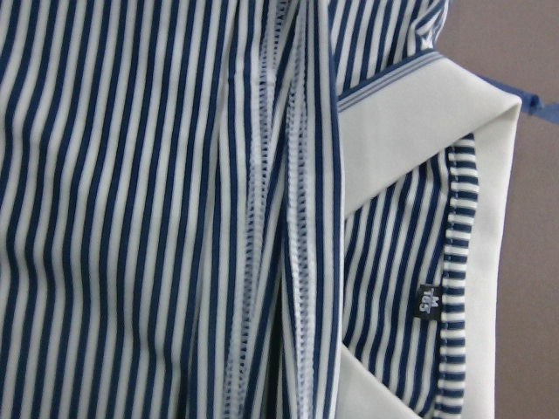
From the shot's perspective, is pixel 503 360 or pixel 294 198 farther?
pixel 503 360

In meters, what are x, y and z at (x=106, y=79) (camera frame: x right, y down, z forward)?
(-0.064, -0.047, 0.149)

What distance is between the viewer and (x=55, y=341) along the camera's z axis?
0.465 ft

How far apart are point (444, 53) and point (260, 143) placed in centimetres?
9.6

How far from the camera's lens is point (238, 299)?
0.150 m

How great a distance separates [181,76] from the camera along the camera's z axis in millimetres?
154

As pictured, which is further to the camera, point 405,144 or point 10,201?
point 405,144

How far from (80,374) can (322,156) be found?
117 mm

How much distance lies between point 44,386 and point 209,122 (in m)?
0.111

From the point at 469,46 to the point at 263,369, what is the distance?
0.166 meters

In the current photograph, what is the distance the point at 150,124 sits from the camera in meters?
0.151

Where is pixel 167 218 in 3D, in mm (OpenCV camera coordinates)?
(-42, 4, 149)

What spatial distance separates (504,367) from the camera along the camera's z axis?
0.181 metres

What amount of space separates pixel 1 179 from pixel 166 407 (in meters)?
0.100

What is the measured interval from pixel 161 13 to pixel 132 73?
1.00 inches

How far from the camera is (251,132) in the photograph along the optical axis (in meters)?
0.154

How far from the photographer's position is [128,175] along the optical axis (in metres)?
0.148

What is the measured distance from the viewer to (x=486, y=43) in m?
0.186

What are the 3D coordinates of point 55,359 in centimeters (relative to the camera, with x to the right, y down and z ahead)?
(-7.9, 5.3, 14.1)

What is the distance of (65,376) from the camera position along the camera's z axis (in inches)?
5.58

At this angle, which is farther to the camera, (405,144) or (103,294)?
(405,144)
